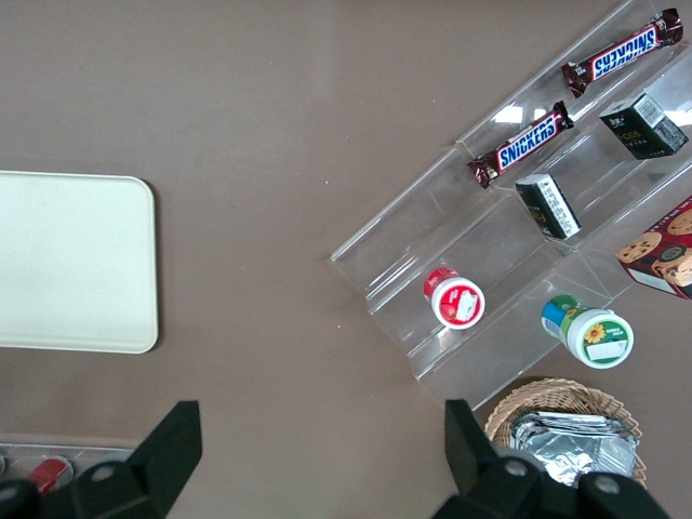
From the viewpoint of this shot, is the cream tray at (77,260) under 100 centimeters away? Return a boolean.
Answer:
true
closer one? the spot at pixel (268,26) / the spot at pixel (226,487)
Answer:
The closer one is the spot at pixel (268,26).
In this picture, how far from the camera is the spot at pixel (130,128)? Measure in centimetres.
Answer:
It's 58 centimeters away.
Estimate the camera's range to the spot at pixel (560,394). Measure in centimetres.
Answer:
The depth is 60 centimeters.
Of the two, the spot at pixel (377,77) and the spot at pixel (355,482), which one is farther back?
Answer:
The spot at pixel (355,482) sits farther back.
How distant is the spot at pixel (226,487) from the cream tray at (77,260)? Measure in centimetres.
Answer:
Roughly 41 centimeters in a straight line.
